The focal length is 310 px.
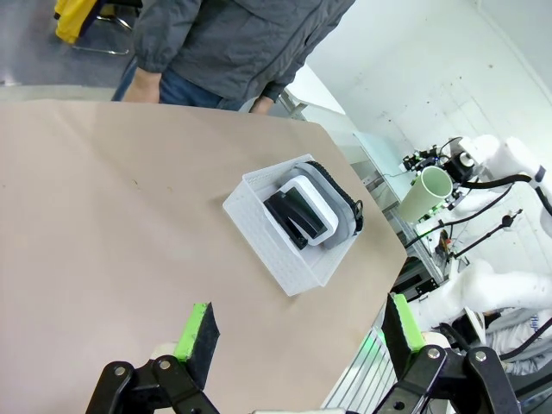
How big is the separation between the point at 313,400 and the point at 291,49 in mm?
740

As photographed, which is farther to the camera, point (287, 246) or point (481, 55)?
point (481, 55)

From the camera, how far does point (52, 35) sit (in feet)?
4.691

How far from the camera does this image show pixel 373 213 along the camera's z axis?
3.333ft

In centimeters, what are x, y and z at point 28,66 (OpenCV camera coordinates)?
(-138.6, -81.0, 120.8)

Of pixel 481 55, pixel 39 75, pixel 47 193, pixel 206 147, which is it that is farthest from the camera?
pixel 481 55

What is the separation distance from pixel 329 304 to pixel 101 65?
199.5cm

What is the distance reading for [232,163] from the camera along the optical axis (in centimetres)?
60.8

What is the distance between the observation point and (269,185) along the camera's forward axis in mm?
654

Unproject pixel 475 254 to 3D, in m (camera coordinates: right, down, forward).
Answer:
(2.213, 0.469, 2.958)

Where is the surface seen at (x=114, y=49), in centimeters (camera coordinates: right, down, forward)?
(-115.4, -115.7, 181.5)

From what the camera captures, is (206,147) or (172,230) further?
(206,147)

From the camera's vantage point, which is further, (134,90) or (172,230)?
(134,90)

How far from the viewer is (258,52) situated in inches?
25.23

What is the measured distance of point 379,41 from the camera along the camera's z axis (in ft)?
9.876

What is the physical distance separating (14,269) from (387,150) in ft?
8.194

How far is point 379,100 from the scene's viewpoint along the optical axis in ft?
11.095

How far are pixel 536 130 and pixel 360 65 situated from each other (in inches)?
85.60

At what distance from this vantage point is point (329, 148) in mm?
1051

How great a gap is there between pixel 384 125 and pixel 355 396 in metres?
3.398

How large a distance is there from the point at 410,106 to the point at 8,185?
12.010 feet

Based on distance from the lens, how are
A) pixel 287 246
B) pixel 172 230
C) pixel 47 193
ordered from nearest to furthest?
pixel 47 193 < pixel 172 230 < pixel 287 246

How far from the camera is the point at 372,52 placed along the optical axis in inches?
123.22
